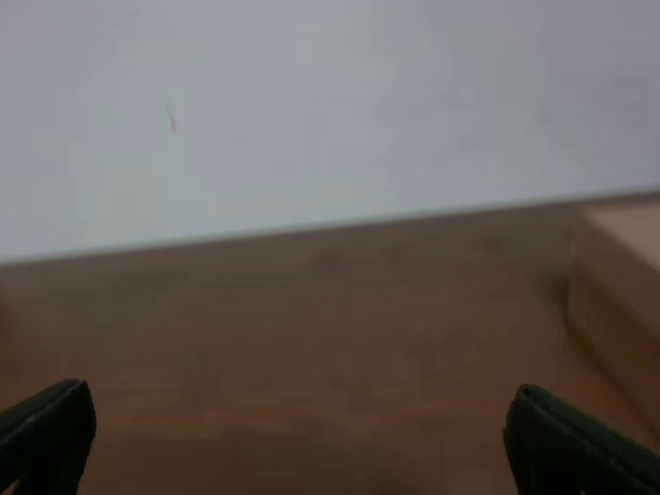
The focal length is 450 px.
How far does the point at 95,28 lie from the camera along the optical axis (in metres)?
0.529

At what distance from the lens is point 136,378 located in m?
0.382

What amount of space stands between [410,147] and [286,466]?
43.8 centimetres

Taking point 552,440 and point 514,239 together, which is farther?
point 514,239

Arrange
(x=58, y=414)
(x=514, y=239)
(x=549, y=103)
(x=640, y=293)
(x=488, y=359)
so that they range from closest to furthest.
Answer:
(x=58, y=414) < (x=640, y=293) < (x=488, y=359) < (x=514, y=239) < (x=549, y=103)

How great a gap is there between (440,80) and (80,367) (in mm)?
517

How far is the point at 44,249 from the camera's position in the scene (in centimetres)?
66.7

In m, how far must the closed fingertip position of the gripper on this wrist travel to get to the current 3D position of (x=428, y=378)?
0.275

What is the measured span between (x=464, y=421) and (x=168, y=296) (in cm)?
34.5

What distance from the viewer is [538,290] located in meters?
0.433

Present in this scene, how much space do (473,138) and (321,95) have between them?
0.207m

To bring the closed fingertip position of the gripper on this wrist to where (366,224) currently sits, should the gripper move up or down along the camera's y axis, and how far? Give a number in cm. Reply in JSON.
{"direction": "up", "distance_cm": 6.4}

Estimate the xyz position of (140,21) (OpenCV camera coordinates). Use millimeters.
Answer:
(-231, -276, 526)

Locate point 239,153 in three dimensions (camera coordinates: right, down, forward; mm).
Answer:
(-124, -128, 602)

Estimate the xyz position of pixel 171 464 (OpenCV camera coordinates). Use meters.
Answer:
(-0.110, 0.150, 0.299)

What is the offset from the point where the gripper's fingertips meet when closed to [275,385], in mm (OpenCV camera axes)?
(-36, 77, 261)

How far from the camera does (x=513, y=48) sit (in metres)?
0.547

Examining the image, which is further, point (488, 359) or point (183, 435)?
point (488, 359)

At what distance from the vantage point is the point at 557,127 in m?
0.595

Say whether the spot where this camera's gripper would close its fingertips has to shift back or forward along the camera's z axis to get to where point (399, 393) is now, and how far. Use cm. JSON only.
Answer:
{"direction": "forward", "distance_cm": 24.2}

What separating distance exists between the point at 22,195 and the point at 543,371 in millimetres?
698

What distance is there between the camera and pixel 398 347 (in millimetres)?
384

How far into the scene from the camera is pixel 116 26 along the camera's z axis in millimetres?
528

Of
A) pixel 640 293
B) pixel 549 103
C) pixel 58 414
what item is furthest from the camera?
pixel 549 103

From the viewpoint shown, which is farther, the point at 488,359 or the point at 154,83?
the point at 154,83

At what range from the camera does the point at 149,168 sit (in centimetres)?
61.0

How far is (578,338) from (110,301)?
0.479 meters
